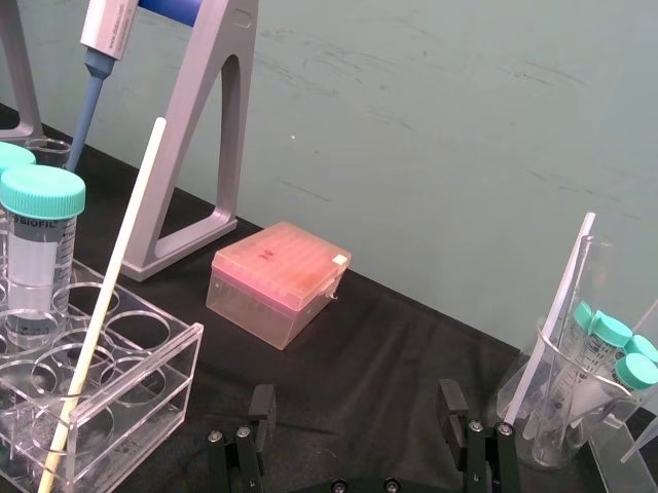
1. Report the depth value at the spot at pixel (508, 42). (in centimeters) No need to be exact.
59 centimeters.
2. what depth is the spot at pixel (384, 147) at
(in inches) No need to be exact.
28 inches.
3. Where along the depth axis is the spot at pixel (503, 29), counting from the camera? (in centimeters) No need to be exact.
59 centimeters.
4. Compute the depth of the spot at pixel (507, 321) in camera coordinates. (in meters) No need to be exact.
0.73 meters.
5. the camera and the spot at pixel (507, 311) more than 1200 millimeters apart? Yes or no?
No.
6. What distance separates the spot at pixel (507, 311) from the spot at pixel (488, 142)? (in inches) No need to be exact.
12 inches.
